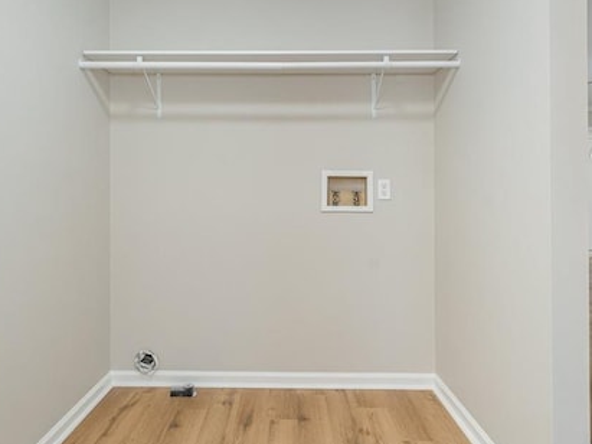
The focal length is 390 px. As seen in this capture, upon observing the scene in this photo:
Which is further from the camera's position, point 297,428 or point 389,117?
point 389,117

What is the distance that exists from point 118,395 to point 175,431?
1.79 feet

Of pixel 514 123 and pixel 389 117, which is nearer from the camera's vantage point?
pixel 514 123

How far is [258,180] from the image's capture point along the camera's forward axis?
233cm

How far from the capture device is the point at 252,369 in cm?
238

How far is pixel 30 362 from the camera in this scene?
1.62m

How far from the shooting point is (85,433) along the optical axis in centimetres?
190

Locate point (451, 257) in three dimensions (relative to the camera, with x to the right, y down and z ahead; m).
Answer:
(0.82, 0.18, 2.14)

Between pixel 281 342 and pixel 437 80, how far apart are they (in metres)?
1.79

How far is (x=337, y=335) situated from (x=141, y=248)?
1282mm

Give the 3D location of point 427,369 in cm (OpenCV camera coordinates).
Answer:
(77, 87, 241)

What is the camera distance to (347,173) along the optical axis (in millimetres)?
2337

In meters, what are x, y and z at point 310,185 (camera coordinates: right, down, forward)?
(0.08, -0.22, 2.34)

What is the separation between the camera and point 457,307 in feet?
6.83

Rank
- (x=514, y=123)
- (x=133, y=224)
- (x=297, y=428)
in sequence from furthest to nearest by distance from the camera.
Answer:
(x=133, y=224)
(x=297, y=428)
(x=514, y=123)

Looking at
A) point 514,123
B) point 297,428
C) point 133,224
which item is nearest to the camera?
point 514,123

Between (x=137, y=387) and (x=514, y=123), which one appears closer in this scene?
(x=514, y=123)

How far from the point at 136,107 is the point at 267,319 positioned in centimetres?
149

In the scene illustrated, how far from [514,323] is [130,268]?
1992mm

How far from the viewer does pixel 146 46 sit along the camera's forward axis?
227 centimetres

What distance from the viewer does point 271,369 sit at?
239 centimetres

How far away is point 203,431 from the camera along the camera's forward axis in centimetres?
194

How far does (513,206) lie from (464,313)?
2.24 feet
